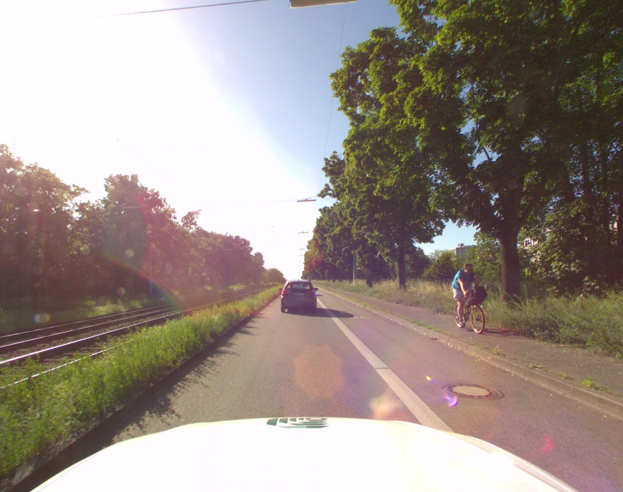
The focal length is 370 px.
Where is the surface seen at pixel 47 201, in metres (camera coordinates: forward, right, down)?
(27.60, -20.25, -3.31)

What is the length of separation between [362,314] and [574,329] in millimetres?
9123

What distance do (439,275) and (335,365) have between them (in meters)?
66.5

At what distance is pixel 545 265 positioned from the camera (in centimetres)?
1545

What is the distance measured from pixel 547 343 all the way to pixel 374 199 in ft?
58.9

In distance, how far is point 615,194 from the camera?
1360 cm

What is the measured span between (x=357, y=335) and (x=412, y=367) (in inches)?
137

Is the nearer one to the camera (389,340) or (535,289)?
(389,340)

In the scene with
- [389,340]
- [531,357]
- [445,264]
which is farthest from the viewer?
[445,264]

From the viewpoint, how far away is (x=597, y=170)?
1550 centimetres

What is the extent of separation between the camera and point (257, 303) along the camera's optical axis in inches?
759

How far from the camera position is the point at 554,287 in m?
14.5

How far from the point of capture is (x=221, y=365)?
21.2 feet

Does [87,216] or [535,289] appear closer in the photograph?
[535,289]

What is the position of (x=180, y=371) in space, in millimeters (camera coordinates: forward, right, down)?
(5873, -2176, 2049)

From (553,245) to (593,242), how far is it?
2.82 metres

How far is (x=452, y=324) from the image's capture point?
10794 millimetres

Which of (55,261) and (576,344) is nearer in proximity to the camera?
(576,344)

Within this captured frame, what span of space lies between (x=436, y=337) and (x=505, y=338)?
5.37 feet

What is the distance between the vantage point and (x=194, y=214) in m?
61.0

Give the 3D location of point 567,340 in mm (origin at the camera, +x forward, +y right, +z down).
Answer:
(7352, 4929, 1838)

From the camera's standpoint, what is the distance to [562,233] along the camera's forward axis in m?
13.9

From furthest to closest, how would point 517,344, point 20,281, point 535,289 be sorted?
point 20,281 > point 535,289 > point 517,344
